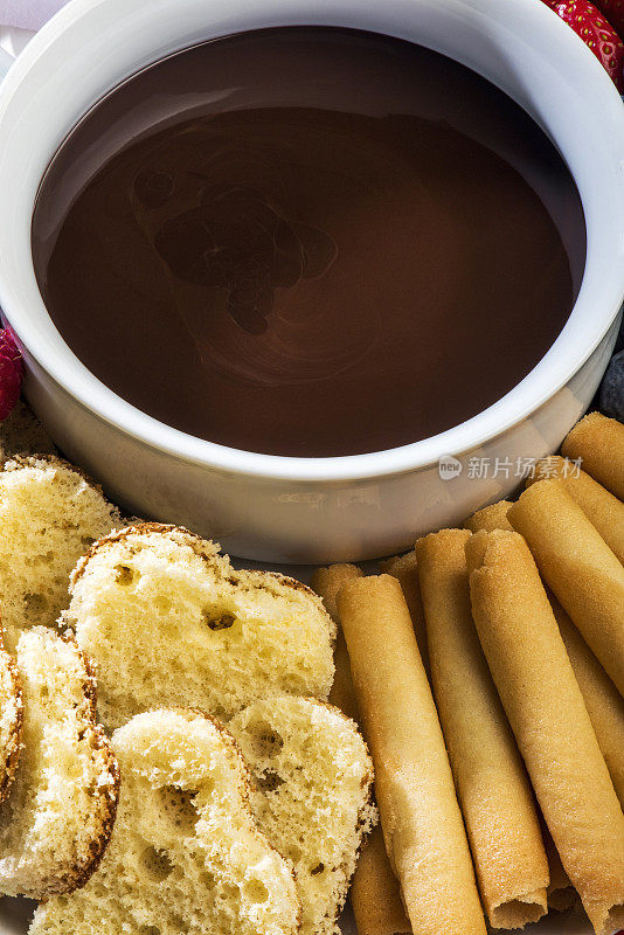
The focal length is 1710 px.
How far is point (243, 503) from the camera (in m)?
0.36
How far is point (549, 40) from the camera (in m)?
0.39
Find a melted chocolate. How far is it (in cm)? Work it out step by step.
Location: (309, 243)
Edge pixels: (33, 234), (584, 248)
Apparent size = sqrt((584 - 33)**2 + (248 - 234)**2) = 551 px
Actual size ~ 12.5 cm
Depth = focal length * actual size / apparent size = 1710 * 12.5 / 551 = 38.8 cm
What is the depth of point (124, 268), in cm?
38.3
